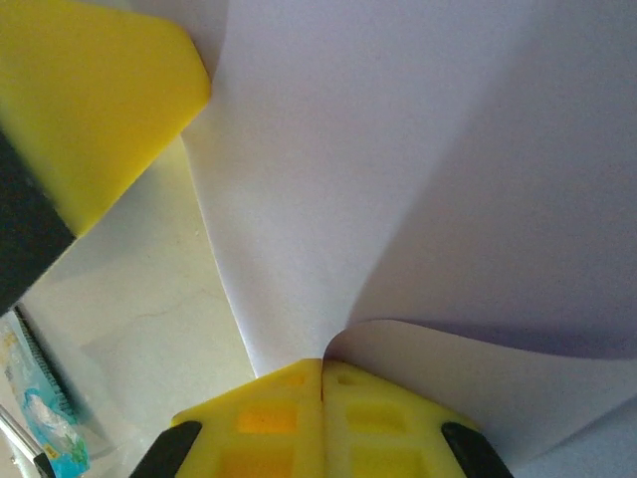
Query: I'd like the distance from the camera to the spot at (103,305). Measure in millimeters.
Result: Roughly 164 millimeters
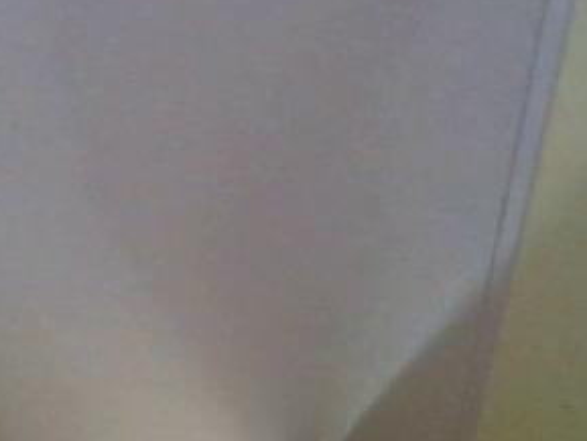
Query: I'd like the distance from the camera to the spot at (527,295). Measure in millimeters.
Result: Roughly 60 millimeters
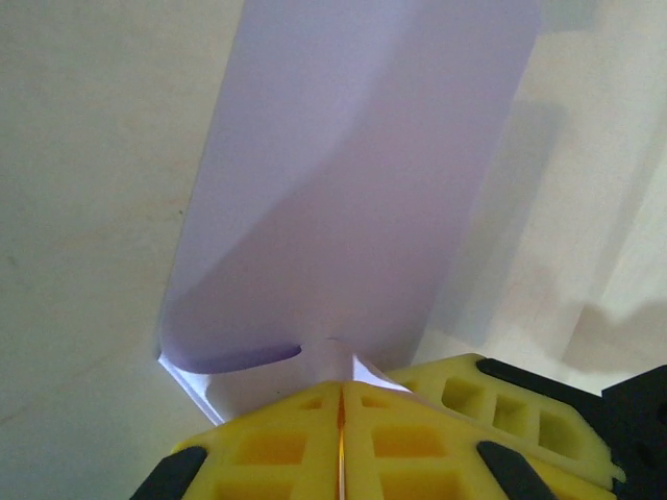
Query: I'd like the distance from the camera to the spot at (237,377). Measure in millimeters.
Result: Roughly 74 millimeters
